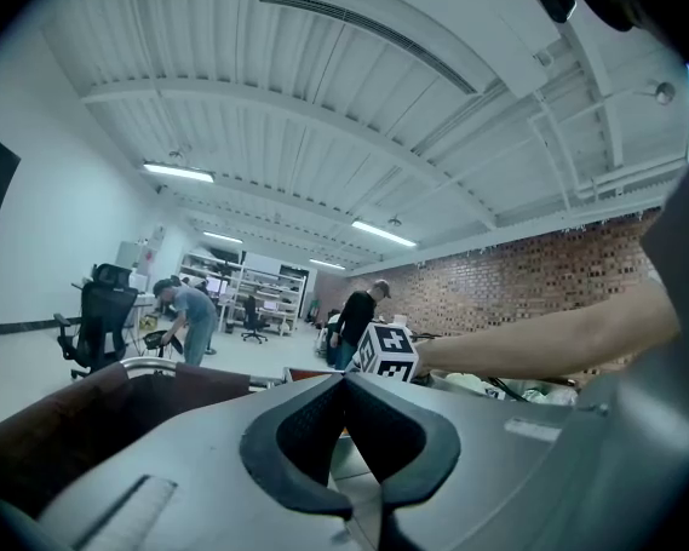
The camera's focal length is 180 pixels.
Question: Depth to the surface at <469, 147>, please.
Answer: 1.36 m

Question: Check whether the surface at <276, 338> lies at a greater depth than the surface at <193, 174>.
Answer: yes

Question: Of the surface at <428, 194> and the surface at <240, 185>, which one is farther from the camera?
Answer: the surface at <240, 185>

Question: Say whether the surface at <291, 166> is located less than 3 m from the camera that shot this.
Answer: yes

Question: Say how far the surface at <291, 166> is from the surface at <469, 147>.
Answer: 2.06 m

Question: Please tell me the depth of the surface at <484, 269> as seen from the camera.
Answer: 2.32 m

